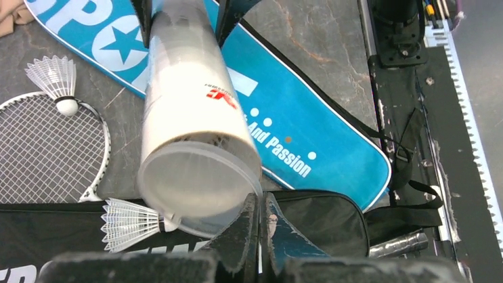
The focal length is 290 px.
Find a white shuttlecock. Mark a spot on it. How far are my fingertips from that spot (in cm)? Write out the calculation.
Where the fingertips would meet: pixel (260, 200), depth ≈ 14.9 cm
White shuttlecock: pixel (51, 72), depth ≈ 41.3 cm
Forward = object depth - fingertip depth = 41.3 - 14.9 = 26.4 cm
Right of the fingertips ≈ -30.1 cm
Down from the fingertips ≈ -14.8 cm
Straight-line distance = sqrt(forward^2 + right^2 + down^2) = sqrt(26.4^2 + (-30.1)^2 + (-14.8)^2) = 42.7 cm
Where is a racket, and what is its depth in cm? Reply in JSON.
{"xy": [41, 149], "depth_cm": 43.2}
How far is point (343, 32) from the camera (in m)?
0.467
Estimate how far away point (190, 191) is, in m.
0.164
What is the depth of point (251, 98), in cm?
41.2
